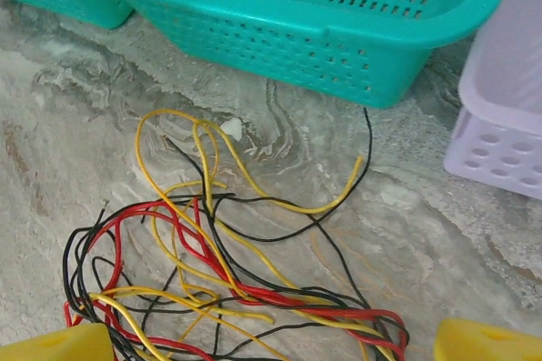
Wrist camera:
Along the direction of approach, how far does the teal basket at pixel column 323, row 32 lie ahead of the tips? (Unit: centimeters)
10.5 centimeters.
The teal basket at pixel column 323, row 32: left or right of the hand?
Right, I think.
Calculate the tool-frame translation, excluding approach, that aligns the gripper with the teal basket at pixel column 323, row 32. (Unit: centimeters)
Shift 2.3 centimeters to the right and 7.4 centimeters up.
